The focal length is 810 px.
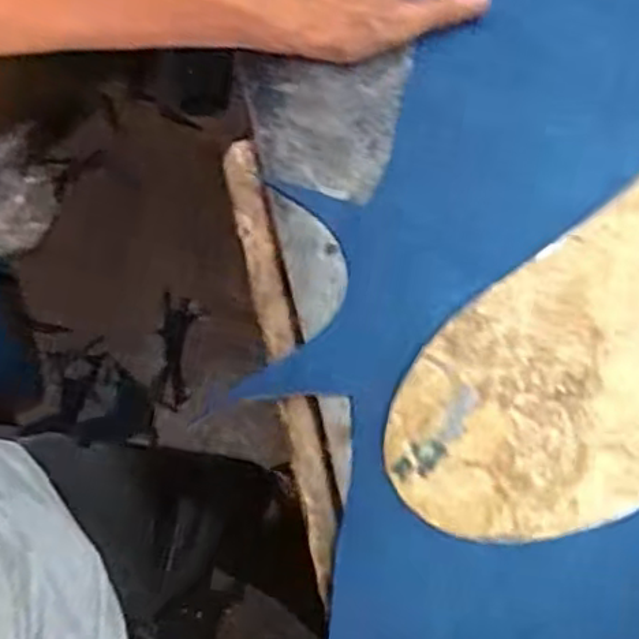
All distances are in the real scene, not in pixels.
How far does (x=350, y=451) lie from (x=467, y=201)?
0.554 ft

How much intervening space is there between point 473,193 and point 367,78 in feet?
0.351

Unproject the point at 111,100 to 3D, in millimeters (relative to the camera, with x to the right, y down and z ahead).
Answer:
(-386, -420, 1661)

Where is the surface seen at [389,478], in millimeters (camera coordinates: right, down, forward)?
(38, 83, 419)

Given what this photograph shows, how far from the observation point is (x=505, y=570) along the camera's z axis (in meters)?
0.394

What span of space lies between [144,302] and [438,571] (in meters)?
1.215

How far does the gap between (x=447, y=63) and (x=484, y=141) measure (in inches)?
2.44

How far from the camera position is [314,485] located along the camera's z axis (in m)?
0.440

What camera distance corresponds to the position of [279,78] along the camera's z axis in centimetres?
53.6

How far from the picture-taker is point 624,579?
0.393 m

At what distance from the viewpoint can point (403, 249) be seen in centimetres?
47.6

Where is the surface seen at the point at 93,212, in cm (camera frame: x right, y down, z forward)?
(-40.9, -19.8, 161.5)

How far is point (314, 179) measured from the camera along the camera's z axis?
0.506 meters

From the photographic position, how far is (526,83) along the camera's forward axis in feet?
1.691

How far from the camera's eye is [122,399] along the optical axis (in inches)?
58.06

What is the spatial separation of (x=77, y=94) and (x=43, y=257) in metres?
0.335

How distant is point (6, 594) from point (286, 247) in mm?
229

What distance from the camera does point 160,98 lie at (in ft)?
5.413
